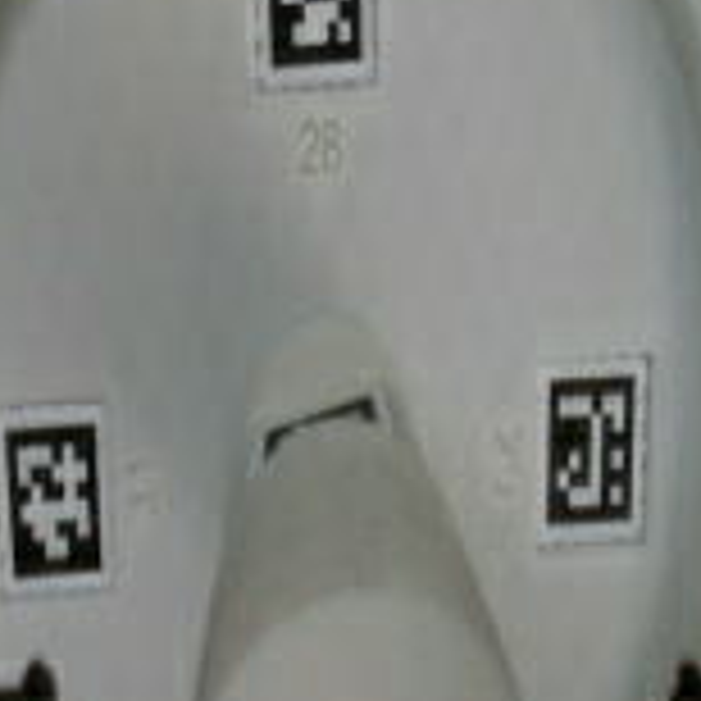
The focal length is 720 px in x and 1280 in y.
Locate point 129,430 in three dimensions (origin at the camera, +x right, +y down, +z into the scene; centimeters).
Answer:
(-5.1, 1.0, 16.4)

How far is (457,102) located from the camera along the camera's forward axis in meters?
0.162

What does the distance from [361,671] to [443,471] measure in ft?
0.323

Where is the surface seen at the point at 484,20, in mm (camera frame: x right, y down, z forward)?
(30, -41, 161)

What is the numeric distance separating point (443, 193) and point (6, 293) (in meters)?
0.099

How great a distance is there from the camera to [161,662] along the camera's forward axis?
17.0cm

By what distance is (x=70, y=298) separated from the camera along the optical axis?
0.159 metres

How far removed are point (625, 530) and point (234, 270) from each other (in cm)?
10.0

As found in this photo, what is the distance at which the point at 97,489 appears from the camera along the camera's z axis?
16.5cm

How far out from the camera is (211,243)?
16.1cm

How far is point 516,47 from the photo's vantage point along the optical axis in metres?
0.162

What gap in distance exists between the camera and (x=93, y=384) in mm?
162

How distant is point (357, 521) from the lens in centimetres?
8.6

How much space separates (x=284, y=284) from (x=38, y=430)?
5.9cm

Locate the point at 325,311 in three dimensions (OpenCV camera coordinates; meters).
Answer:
(-0.006, -0.005, 0.165)

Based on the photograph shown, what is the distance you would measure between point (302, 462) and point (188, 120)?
0.072 metres

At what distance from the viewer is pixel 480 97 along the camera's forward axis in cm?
16.3

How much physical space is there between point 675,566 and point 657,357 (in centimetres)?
3.0
